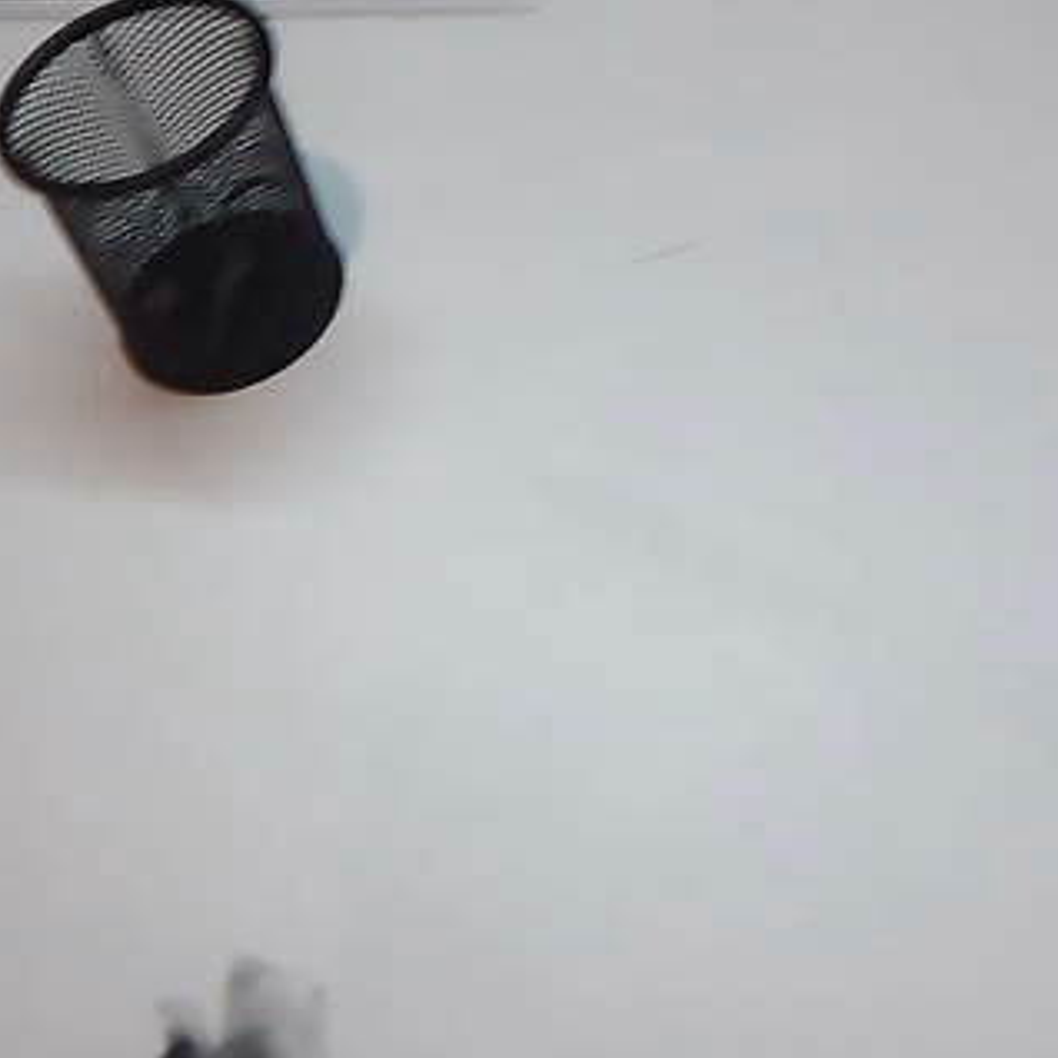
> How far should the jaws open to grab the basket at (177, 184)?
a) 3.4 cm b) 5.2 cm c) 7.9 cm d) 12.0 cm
c
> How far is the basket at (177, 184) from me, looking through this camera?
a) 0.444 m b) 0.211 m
a
